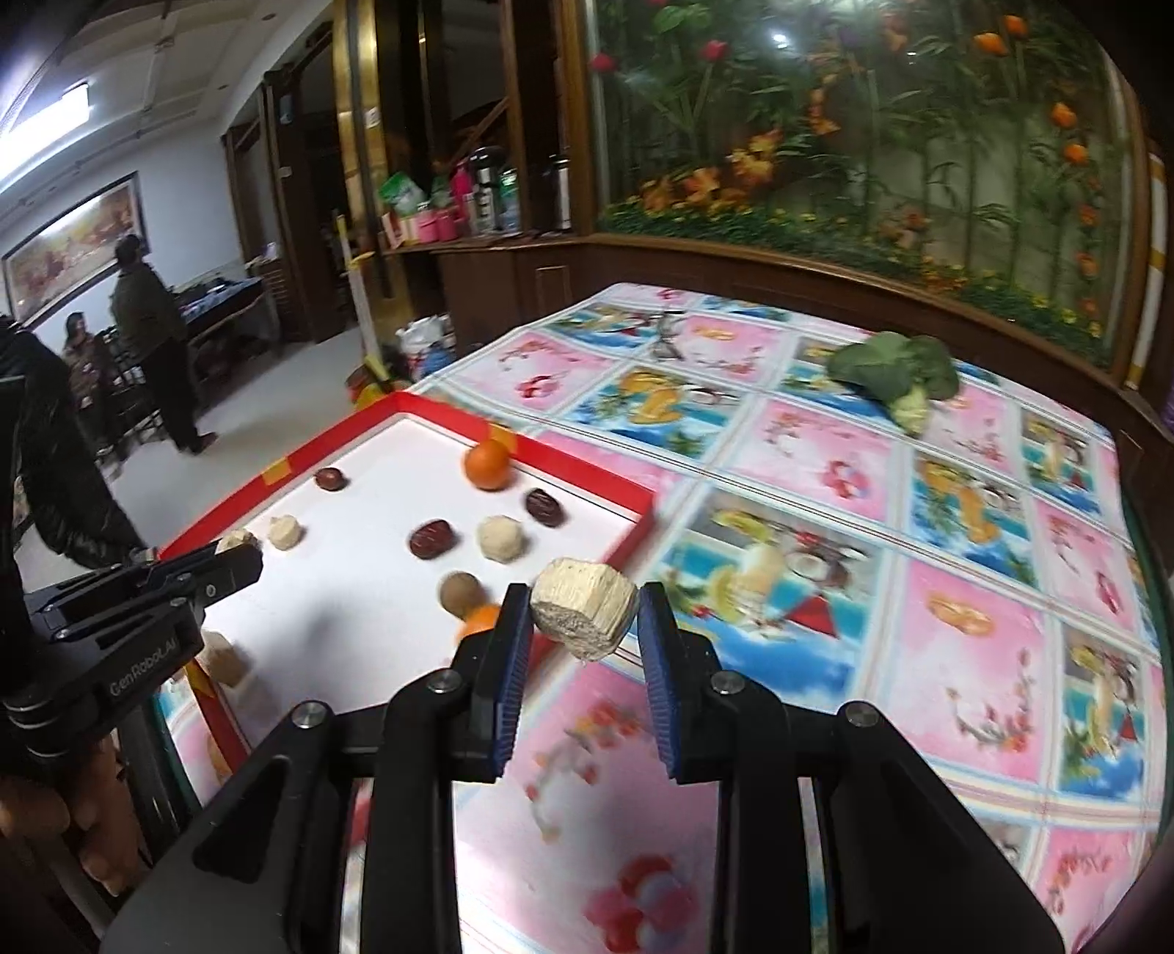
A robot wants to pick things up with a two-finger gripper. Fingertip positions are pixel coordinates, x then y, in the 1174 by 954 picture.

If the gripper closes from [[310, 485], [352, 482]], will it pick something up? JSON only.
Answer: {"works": true}

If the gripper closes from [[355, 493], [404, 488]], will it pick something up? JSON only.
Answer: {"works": false, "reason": "misses"}

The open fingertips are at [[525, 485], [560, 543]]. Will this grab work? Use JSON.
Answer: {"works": true}

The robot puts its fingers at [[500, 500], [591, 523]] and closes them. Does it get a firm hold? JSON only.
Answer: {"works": true}

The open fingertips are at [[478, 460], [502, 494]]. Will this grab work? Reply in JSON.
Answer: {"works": true}

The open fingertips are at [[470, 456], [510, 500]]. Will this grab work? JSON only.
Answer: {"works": true}

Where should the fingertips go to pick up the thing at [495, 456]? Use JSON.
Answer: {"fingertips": [[449, 478], [525, 481]]}

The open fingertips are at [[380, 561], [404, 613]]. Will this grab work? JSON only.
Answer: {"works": false, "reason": "misses"}

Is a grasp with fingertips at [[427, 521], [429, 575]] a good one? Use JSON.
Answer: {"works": true}

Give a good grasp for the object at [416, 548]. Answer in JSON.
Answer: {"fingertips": [[382, 570], [482, 520]]}

